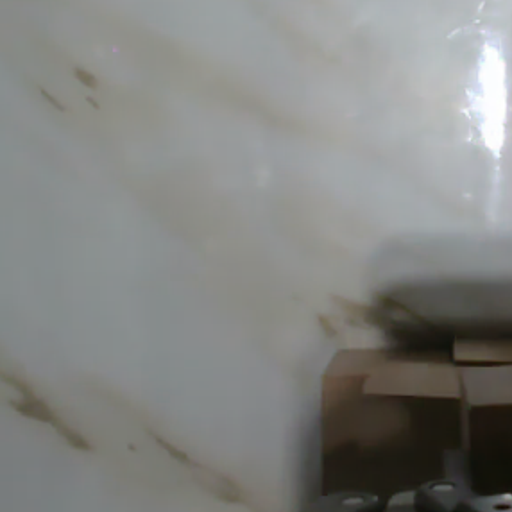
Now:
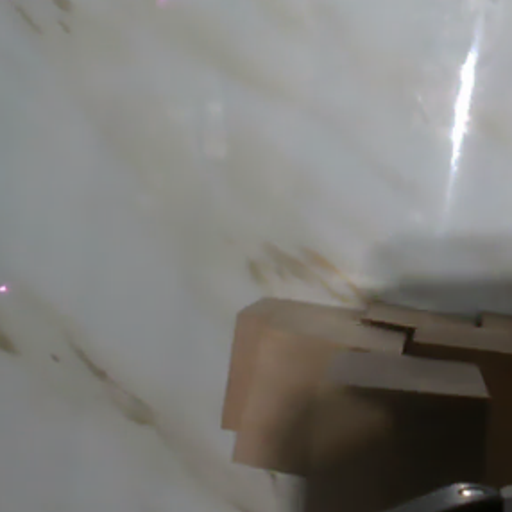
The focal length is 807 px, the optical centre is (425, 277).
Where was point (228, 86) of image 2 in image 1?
[266, 137]
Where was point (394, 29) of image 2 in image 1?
[430, 49]
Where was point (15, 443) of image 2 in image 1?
out of view
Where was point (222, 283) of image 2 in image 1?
[291, 342]
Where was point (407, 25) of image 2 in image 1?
[443, 43]
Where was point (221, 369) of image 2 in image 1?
[303, 431]
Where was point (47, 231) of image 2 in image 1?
[102, 317]
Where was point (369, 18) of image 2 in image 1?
[402, 42]
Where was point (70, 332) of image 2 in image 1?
[142, 417]
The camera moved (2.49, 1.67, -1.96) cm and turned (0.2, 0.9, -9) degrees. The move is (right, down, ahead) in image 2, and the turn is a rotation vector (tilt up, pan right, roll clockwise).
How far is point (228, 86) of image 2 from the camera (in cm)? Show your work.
Match in image 1: (266, 137)
Lens distortion: small
Without the rotation = (266, 137) rotated by (-0.2, -0.9, 9) degrees = (277, 115)
Disparity in x = 277 - 228 = 49 px
Pixels from centre = 277 - 425 = -148 px
Depth = (focal length · move right - pixels from centre · move ahead) / disparity = (807 · 2.49 - (-148) · (-1.96)) / 49 = (2009.43 - 290.08) / 49 = 1719.35 / 49 = 35.1 cm
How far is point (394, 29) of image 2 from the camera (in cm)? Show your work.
Match in image 1: (430, 49)
Lens distortion: small
Without the rotation = (430, 49) rotated by (-0.2, -0.9, 9) degrees = (453, 55)
Disparity in x = 453 - 394 = 59 px
Pixels from centre = 453 - 425 = 28 px
Depth = (focal length · move right - pixels from centre · move ahead) / disparity = (807 · 2.49 - 28 · (-1.96)) / 59 = (2009.43 - (-54.88)) / 59 = 2064.31 / 59 = 35.0 cm
